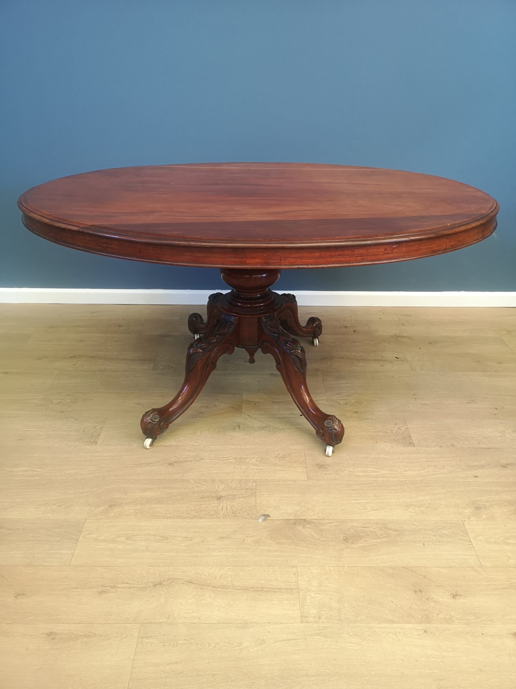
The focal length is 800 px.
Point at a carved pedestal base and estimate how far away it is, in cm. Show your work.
Location: (250, 334)
Endpoints: (142, 417), (320, 323)
Span in pixels = √((320 - 142)² + (417 - 323)²) = 201 px
True span ≈ 68.5 cm
Distance = focal length · true span / span in pixels = 800 · 68.5 / 201 = 272.6 cm
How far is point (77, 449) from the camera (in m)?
2.603
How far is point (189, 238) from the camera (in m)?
2.056
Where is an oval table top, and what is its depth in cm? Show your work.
Location: (259, 214)
Endpoints: (18, 204), (492, 218)
Span in pixels = √((492 - 18)² + (218 - 204)²) = 474 px
True span ≈ 133.8 cm
Distance = focal length · true span / span in pixels = 800 · 133.8 / 474 = 225.8 cm
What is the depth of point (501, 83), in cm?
328.3
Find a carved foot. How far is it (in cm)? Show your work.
Location: (298, 378)
Endpoints: (263, 317), (335, 444)
Span in pixels = √((335 - 263)² + (444 - 317)²) = 146 px
True span ≈ 48.4 cm
Distance = focal length · true span / span in pixels = 800 · 48.4 / 146 = 265.2 cm
